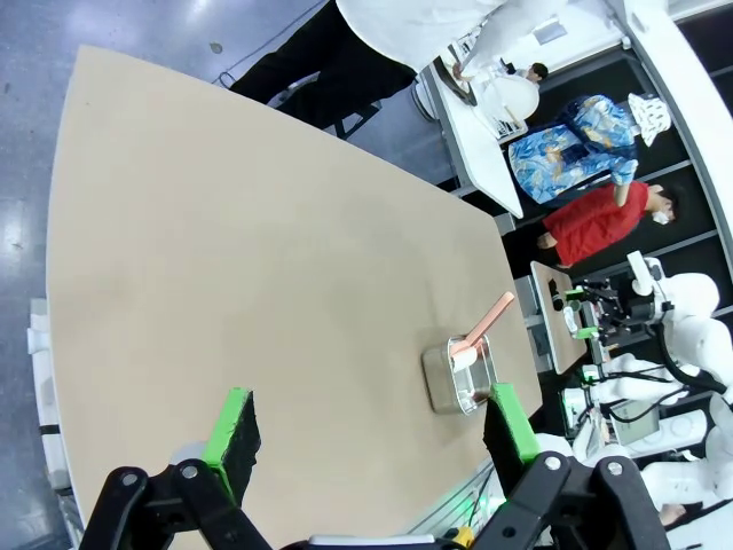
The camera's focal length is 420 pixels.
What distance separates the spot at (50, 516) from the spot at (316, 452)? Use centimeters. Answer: 86.3 centimeters.
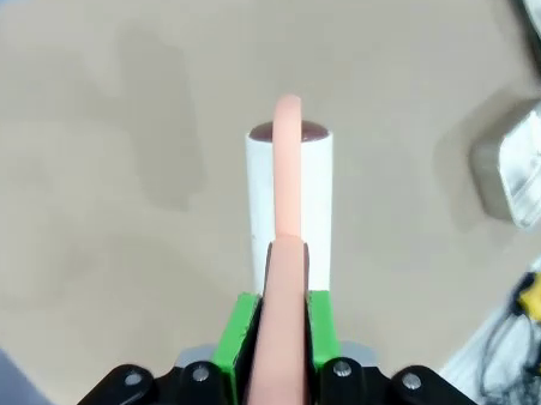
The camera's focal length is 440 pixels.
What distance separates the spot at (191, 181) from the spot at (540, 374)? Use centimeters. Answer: 83.5 centimeters.
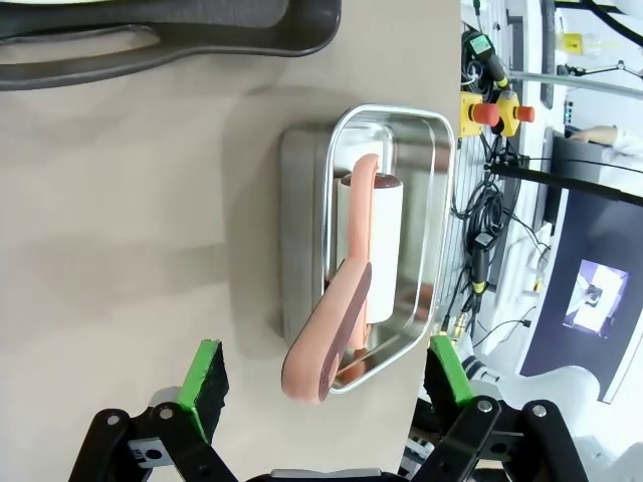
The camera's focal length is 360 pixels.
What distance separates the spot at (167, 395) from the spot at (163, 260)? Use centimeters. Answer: 9.9 centimeters.
